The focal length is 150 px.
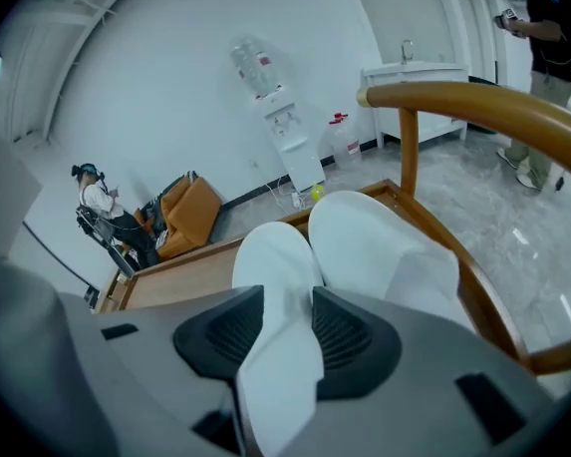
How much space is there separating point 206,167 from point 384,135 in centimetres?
193.9

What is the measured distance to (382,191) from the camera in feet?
0.599

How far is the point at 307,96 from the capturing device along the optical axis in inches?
39.86

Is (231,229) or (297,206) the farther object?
(231,229)

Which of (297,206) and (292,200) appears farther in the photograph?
(292,200)

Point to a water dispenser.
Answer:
(272,113)

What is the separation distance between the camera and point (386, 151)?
1271mm

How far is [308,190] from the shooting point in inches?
54.39

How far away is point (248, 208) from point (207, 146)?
0.779m

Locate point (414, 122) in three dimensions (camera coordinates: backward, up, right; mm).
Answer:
(-100, 104, 130)

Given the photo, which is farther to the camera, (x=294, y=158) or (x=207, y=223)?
(x=207, y=223)

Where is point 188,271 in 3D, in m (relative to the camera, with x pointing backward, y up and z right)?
(-0.251, -0.084, -0.180)

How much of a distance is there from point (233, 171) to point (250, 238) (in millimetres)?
1552

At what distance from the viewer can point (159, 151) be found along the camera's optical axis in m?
1.200

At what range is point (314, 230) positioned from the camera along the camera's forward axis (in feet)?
0.496

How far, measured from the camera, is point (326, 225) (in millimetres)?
148

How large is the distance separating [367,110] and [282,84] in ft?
2.823

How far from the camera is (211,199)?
1.552 meters
